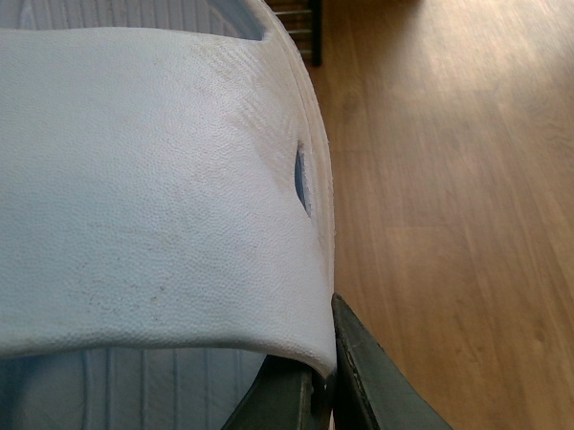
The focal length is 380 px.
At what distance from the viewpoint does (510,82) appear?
69.7 cm

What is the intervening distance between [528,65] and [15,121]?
0.869m

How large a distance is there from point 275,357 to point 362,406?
0.055ft

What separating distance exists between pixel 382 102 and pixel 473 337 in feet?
1.365

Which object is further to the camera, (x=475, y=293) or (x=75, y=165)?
(x=475, y=293)

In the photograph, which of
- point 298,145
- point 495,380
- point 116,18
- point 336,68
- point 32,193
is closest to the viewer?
point 32,193

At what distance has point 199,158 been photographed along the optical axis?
0.068 m

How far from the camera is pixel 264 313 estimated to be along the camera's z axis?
63 millimetres

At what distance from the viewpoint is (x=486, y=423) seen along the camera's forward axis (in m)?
0.429

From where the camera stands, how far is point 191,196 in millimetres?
64

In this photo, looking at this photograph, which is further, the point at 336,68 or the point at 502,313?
the point at 336,68

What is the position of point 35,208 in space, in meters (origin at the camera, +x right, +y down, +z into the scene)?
(-0.040, -0.001, 0.060)

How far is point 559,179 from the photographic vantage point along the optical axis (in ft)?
1.942

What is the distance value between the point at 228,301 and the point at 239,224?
13 mm

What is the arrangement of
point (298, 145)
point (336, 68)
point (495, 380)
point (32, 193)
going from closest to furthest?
1. point (32, 193)
2. point (298, 145)
3. point (495, 380)
4. point (336, 68)

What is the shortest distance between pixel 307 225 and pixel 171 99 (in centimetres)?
3.7

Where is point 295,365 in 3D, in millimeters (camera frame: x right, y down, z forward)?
(1, 27, 67)

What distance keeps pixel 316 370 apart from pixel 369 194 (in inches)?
21.25

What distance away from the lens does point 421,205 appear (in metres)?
0.576

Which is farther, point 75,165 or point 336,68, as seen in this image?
point 336,68

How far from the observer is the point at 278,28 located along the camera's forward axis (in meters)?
0.104

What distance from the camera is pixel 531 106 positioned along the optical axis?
66.7 centimetres

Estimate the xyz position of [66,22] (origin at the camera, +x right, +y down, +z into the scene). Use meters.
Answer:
(-0.065, -0.057, 0.113)
